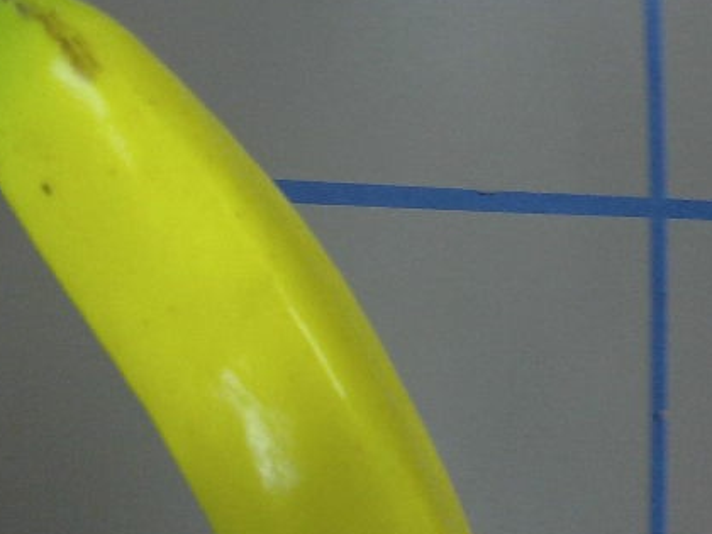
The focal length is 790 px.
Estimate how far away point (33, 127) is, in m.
0.12
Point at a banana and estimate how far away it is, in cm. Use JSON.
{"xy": [253, 360], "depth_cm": 11.3}
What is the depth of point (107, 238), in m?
0.12
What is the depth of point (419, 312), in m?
0.36
